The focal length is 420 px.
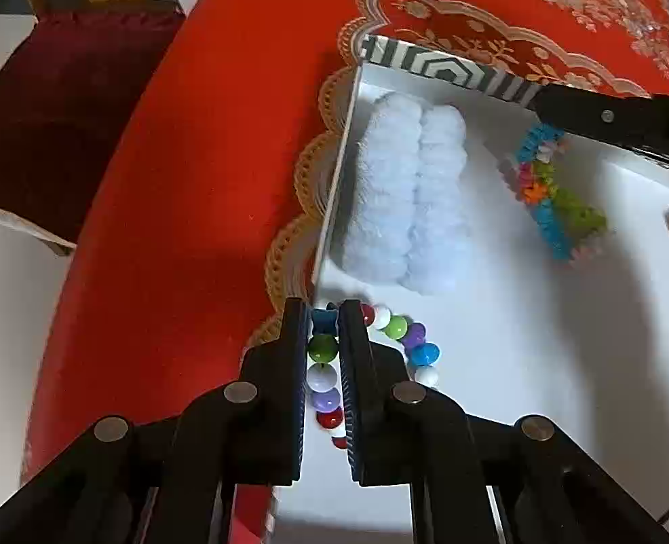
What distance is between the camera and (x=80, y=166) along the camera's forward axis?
0.485 meters

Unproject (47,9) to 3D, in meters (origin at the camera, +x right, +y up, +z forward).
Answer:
(-0.555, 0.481, 0.543)

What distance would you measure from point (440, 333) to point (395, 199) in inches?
2.50

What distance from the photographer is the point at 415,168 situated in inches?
5.95

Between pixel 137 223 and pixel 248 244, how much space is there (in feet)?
0.170

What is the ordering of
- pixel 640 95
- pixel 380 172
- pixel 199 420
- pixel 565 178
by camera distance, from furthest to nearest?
pixel 640 95
pixel 565 178
pixel 380 172
pixel 199 420

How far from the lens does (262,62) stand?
0.199m

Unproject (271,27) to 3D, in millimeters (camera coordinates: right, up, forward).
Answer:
(-36, 138, 207)

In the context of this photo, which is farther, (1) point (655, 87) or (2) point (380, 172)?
(1) point (655, 87)

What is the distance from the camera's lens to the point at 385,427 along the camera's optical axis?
73 millimetres

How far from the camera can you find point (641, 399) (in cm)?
18.2

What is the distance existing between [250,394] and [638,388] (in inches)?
8.67

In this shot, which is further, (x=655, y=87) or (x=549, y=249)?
(x=655, y=87)

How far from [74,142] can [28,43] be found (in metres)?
0.287

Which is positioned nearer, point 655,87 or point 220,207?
point 220,207

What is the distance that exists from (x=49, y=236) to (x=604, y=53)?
65.1cm

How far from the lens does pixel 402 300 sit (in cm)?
17.5

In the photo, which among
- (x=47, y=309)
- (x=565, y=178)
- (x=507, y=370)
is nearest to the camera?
(x=507, y=370)

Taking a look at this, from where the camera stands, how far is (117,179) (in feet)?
0.573

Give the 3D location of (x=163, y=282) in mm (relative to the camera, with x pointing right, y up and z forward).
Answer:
(-72, -6, 166)

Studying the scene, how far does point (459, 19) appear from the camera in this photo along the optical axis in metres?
0.231

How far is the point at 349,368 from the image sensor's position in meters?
0.089

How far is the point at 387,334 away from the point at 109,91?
0.580 meters
